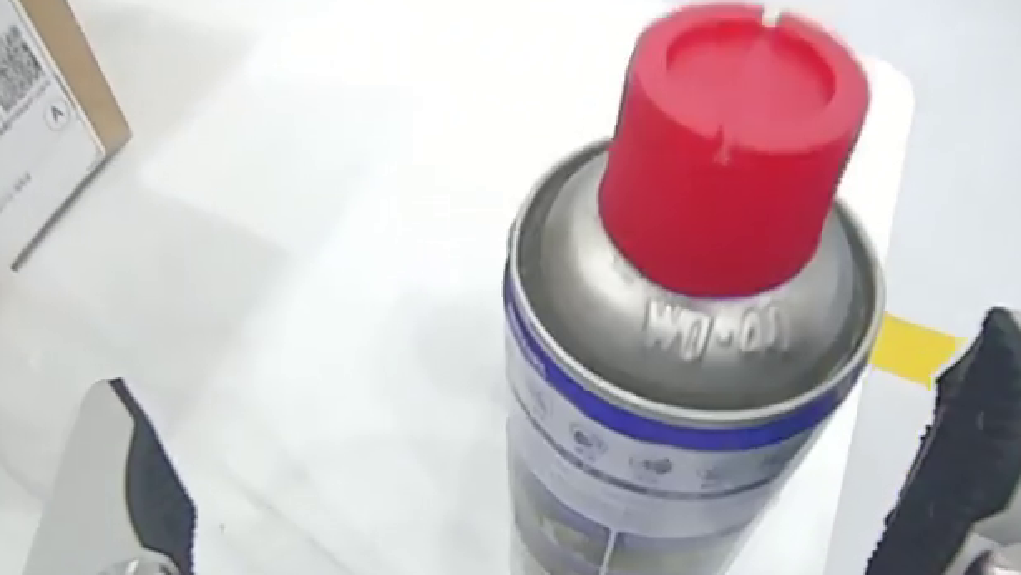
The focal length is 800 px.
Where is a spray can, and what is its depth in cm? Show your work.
Location: (694, 288)
Opposite edges: (509, 335), (879, 326)
Apparent size = sqrt((879 - 509)^2 + (335 - 326)^2) = 370 px
Actual size: about 5.8 cm
Depth = focal length * actual size / apparent size = 800 * 5.8 / 370 = 12.5 cm
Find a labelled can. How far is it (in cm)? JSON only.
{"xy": [656, 416], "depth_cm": 12.0}
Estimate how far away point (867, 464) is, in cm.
98.3
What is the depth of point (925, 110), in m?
1.390
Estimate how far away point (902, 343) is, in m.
1.093
